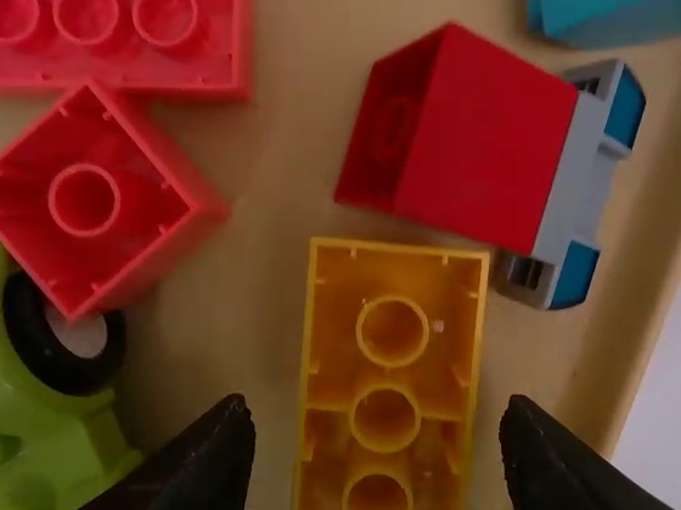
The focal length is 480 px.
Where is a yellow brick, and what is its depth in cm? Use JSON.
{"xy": [393, 373], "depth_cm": 8.9}
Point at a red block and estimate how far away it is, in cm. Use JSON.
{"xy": [484, 149], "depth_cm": 8.1}
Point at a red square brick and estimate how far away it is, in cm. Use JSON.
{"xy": [90, 203], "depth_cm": 9.2}
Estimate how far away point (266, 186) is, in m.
0.108
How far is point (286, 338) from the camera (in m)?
0.109
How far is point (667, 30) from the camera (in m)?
0.099
